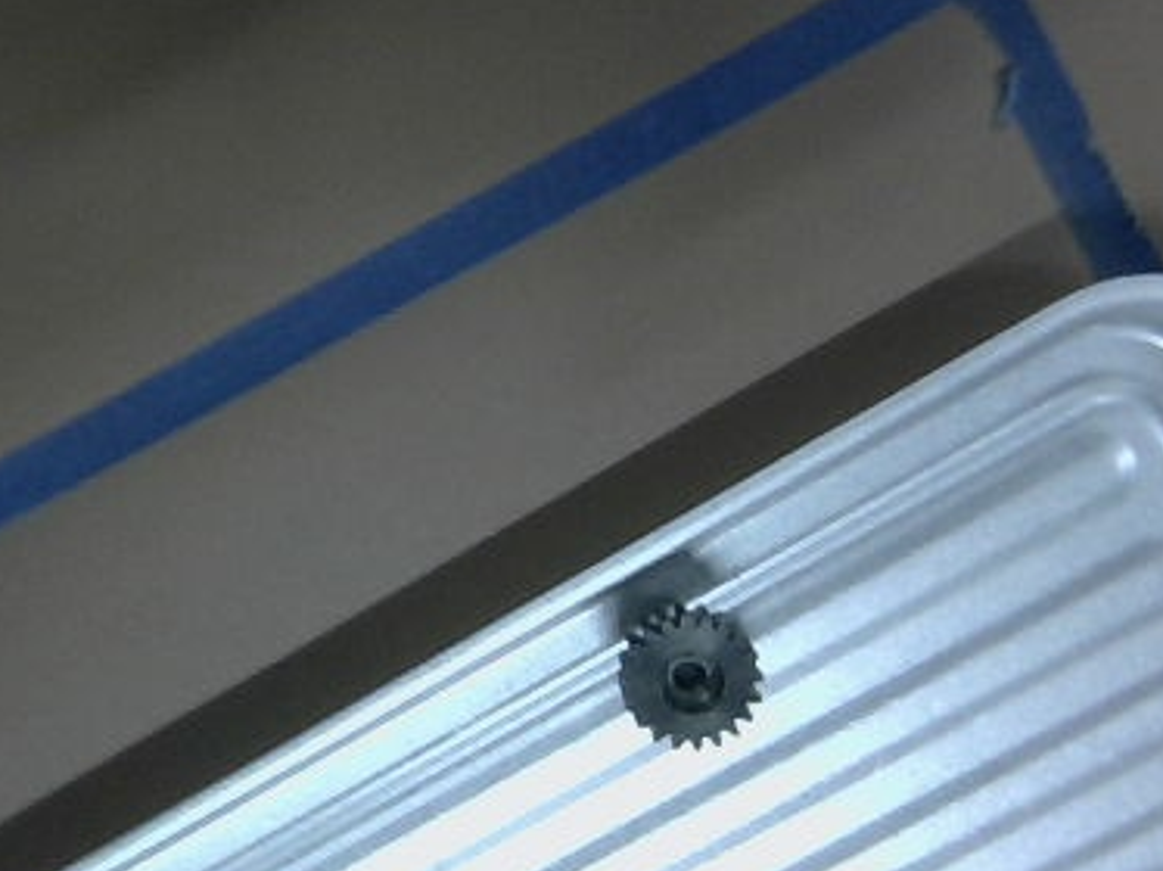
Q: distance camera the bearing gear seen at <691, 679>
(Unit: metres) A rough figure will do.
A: About 0.22 m.
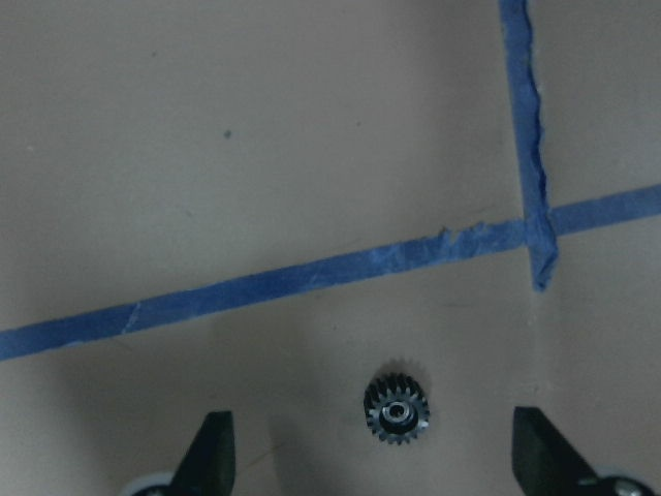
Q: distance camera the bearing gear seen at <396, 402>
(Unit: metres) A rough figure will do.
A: About 0.16 m.
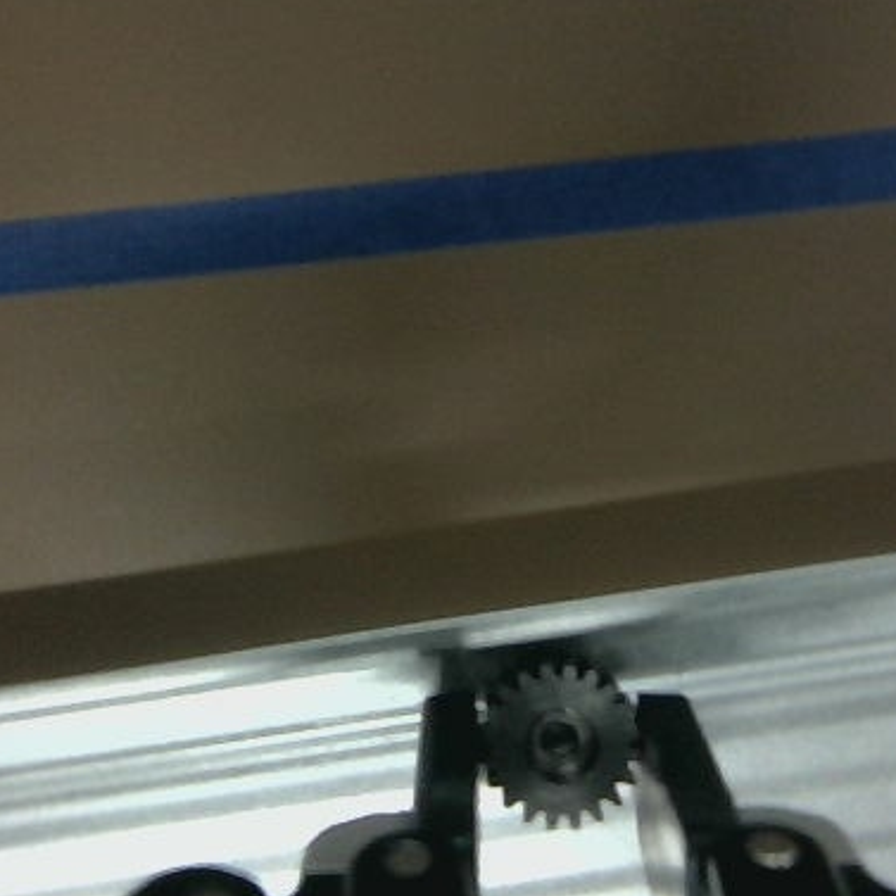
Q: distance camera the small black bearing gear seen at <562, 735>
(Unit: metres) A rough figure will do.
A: About 0.15 m.
